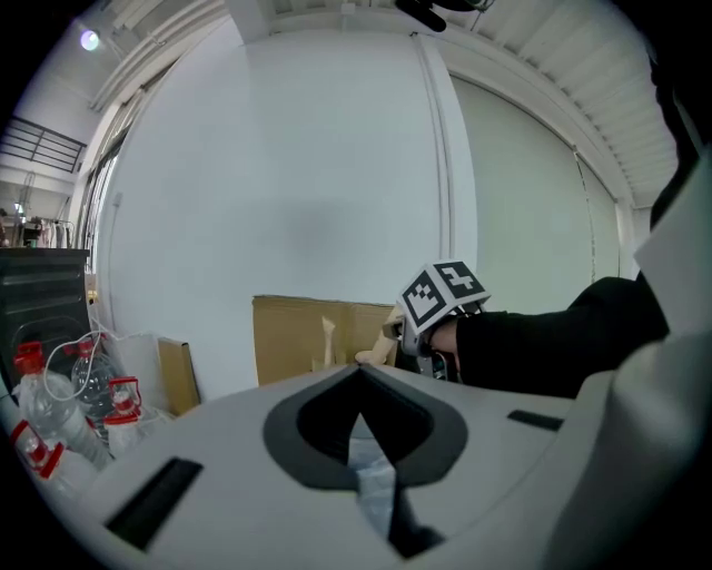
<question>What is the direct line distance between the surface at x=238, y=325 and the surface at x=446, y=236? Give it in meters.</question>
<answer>0.750 m</answer>
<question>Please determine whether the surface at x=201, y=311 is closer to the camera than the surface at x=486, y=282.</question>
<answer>yes</answer>
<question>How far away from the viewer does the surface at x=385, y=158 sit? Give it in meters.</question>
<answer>0.468 m</answer>
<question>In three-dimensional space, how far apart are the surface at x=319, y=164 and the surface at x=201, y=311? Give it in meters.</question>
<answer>0.658 m</answer>
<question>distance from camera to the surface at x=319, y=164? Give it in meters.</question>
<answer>0.459 m</answer>
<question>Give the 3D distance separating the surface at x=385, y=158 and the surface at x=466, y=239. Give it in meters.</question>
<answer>0.382 m</answer>
